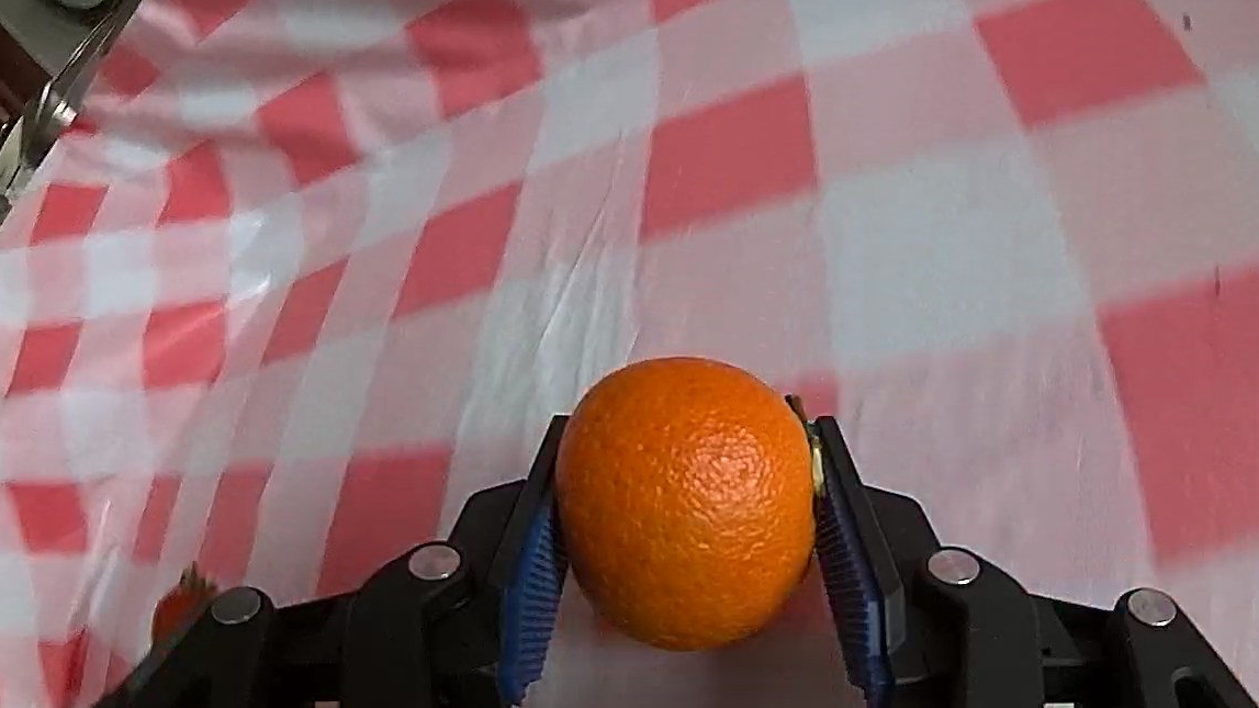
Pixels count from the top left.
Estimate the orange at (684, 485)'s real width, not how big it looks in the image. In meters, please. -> 0.036
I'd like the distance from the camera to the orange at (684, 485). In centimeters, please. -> 8.6
